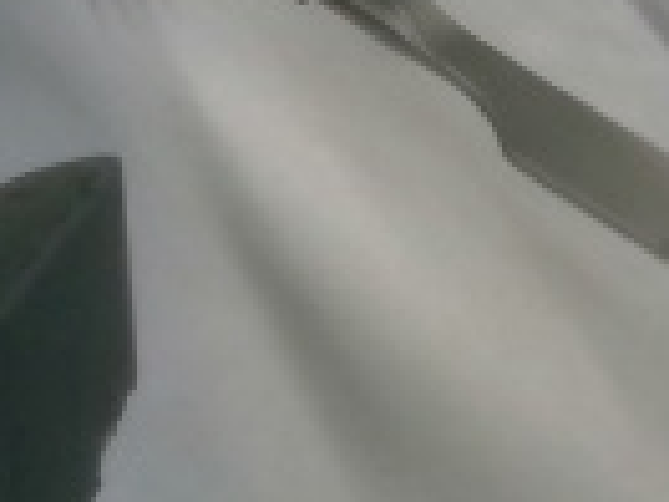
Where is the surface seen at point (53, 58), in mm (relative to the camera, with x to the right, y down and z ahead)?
(-59, -41, 236)

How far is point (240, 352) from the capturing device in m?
0.204

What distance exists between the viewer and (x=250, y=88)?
24.0 cm

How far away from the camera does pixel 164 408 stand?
19.6 cm

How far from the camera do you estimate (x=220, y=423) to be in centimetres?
19.6

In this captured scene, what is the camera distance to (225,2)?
0.830 feet

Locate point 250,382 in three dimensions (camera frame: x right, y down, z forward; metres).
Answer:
(-0.014, 0.023, 0.201)

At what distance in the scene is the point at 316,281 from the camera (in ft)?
0.707

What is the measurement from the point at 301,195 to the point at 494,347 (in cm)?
5.0

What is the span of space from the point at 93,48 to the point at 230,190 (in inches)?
1.85

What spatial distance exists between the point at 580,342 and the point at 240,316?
0.067 m

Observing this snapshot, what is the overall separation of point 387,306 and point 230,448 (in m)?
0.042

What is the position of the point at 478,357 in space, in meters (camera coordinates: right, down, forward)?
(0.028, 0.020, 0.212)

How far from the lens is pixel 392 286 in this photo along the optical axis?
8.55 inches

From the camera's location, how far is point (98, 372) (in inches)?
3.70

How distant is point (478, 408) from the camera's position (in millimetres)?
206
